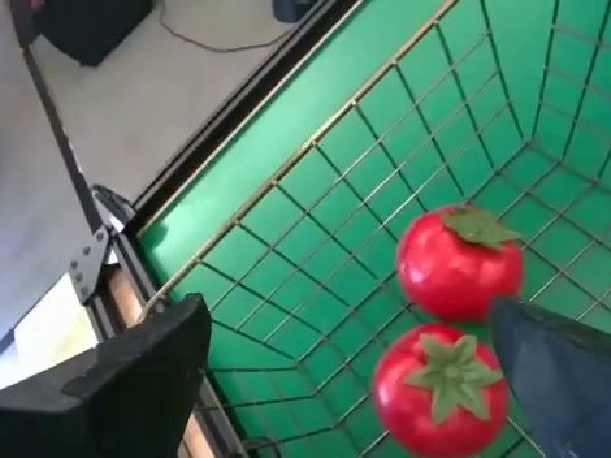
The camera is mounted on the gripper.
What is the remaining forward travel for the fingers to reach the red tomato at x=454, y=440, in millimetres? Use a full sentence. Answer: Along where the gripper points, the separation between its tips and the red tomato at x=454, y=440 is 59 mm.
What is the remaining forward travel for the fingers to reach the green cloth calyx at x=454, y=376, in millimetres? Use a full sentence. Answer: Along where the gripper points, the separation between its tips and the green cloth calyx at x=454, y=376 is 73 mm.
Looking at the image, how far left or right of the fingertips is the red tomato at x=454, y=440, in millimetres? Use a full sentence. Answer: To line the gripper up with the red tomato at x=454, y=440, it needs to move 56 mm right.
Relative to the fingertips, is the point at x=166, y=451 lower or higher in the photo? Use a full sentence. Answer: In the photo, the point at x=166, y=451 appears lower than the fingertips.
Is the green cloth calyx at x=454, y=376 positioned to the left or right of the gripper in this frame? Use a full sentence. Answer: Relative to the gripper, the green cloth calyx at x=454, y=376 is on the right.
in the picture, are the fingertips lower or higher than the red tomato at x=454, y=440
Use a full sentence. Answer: In the picture, the fingertips appear higher than the red tomato at x=454, y=440.
